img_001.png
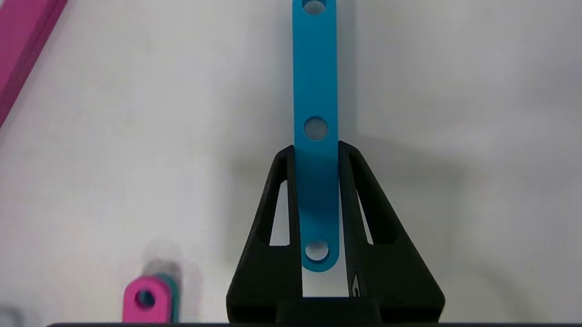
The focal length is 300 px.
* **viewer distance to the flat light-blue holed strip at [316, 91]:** 0.118 metres
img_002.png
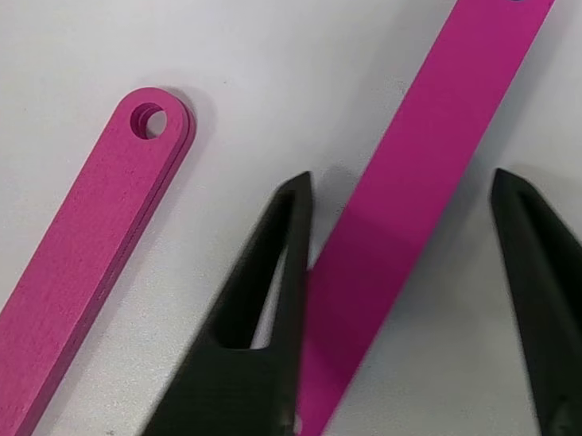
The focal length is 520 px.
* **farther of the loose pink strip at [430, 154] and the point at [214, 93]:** the point at [214, 93]
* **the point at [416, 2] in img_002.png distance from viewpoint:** 0.130 metres
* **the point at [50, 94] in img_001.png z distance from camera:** 0.137 metres
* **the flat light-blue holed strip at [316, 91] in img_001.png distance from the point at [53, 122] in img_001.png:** 0.124 metres
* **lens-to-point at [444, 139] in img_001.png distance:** 0.130 metres
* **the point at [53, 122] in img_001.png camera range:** 0.138 metres
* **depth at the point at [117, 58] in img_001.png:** 0.136 metres
